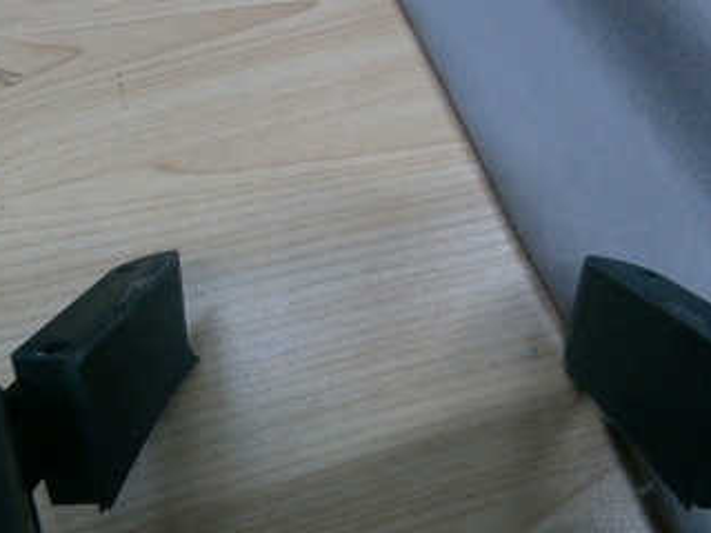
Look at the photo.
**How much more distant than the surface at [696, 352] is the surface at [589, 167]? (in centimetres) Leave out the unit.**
6.1

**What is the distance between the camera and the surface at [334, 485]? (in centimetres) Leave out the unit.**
9.0

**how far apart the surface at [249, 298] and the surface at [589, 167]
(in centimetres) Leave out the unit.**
9.2

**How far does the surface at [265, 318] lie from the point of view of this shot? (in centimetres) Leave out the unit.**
10.4

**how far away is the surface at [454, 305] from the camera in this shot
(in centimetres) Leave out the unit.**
10.7

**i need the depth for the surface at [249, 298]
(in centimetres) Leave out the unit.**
10.6

